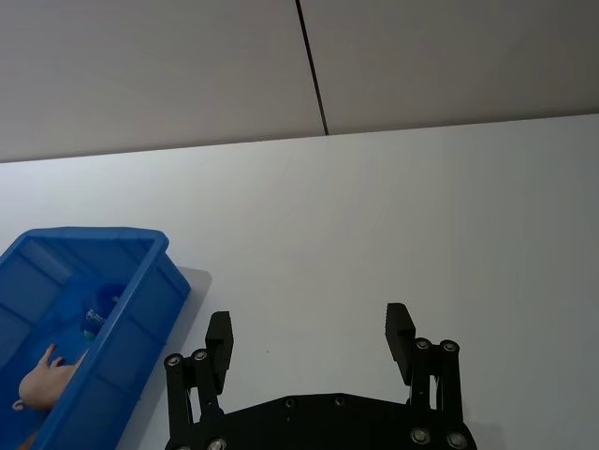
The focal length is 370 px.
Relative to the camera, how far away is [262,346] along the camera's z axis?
0.305 m

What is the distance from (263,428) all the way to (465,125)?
42.7 cm

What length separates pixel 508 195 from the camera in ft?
1.124

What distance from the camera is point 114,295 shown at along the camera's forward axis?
0.348m

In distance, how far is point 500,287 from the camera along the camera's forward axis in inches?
11.34

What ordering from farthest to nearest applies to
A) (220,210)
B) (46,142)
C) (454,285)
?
(46,142) → (220,210) → (454,285)

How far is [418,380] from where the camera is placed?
135 millimetres

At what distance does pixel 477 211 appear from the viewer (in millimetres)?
341

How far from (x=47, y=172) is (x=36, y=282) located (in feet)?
0.997

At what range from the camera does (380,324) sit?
0.292 metres

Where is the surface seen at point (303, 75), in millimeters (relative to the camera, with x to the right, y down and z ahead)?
(8, -176, 432)

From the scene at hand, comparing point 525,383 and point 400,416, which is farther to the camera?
point 525,383

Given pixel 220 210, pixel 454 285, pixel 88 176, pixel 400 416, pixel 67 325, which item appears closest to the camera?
pixel 400 416

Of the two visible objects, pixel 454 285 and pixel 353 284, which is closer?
pixel 454 285

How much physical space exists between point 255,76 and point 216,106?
0.252ft

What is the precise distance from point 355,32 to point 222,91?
184mm

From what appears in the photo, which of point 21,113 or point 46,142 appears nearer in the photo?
point 21,113

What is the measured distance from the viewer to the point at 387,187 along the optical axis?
15.46 inches

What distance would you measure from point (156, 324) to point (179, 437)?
0.223m

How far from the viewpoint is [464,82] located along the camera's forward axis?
0.397m

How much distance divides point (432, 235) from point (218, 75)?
0.320 m

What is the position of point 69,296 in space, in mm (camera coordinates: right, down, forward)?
(-244, 76, 392)

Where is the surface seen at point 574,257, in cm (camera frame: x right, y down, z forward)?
(21.9, 2.5, 28.8)
